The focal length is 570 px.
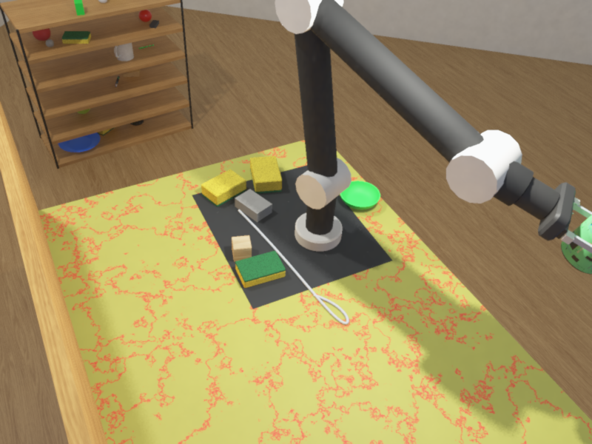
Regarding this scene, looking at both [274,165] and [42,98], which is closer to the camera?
[274,165]

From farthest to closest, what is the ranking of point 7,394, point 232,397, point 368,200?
1. point 7,394
2. point 368,200
3. point 232,397

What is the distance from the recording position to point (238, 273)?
1.304 meters

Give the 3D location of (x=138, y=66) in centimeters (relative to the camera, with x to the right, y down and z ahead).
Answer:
(-74.1, -73.4, 267.0)

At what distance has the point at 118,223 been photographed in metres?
1.418

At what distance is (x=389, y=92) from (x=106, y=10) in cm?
189.9

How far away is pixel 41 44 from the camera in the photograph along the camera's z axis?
2.488 metres

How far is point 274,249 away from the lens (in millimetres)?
1372

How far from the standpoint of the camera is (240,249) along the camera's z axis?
4.323 feet

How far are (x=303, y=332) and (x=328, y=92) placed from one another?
0.503 metres

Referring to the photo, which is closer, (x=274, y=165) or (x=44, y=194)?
(x=274, y=165)

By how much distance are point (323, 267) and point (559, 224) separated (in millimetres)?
584

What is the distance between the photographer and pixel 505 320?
87.32 inches

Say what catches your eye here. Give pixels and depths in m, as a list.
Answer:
- sponge [223, 187]: 1.480 m
- block [253, 205]: 1.449 m

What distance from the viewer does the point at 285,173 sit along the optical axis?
159.7 centimetres

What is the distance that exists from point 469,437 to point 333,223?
0.578 metres

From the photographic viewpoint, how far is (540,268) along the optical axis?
2433 mm

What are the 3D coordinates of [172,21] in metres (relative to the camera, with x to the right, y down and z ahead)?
(-0.592, -0.966, 2.725)
